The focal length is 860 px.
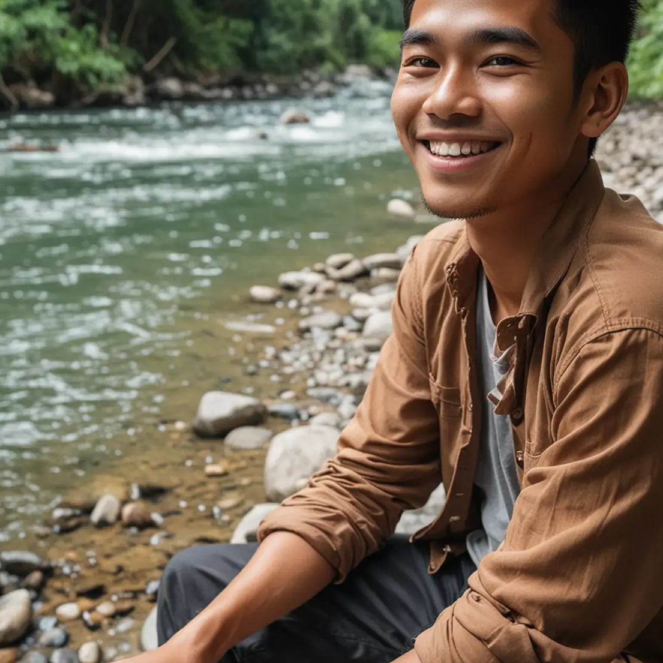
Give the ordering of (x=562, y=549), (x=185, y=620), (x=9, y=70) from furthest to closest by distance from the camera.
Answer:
(x=9, y=70)
(x=185, y=620)
(x=562, y=549)

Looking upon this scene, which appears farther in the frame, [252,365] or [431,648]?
[252,365]

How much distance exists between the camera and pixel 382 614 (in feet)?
4.81

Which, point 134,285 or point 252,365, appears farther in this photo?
point 134,285

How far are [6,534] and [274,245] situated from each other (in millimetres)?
3854

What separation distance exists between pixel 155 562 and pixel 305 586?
124 cm

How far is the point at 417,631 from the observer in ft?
4.75

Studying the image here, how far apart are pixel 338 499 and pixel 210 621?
297 mm

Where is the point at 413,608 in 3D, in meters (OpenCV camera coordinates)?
(0.14, 0.46, 1.47)

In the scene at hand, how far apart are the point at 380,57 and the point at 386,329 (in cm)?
2846

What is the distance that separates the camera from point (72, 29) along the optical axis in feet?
55.0

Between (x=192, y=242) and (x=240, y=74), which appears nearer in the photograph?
(x=192, y=242)

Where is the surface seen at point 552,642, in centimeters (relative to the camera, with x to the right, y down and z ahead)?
(26, 37, 105)

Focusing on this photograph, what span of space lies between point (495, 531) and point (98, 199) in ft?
22.3

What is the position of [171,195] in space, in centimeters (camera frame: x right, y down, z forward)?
(-150, -127, 796)

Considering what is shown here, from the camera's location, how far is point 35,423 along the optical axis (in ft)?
10.9

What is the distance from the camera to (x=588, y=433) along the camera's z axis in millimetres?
1044

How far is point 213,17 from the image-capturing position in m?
22.7

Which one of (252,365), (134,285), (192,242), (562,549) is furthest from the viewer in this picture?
(192,242)

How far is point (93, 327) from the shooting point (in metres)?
4.42

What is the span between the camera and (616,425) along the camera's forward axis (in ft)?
3.37

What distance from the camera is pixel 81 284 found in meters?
5.17

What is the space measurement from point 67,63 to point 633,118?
10.4 meters
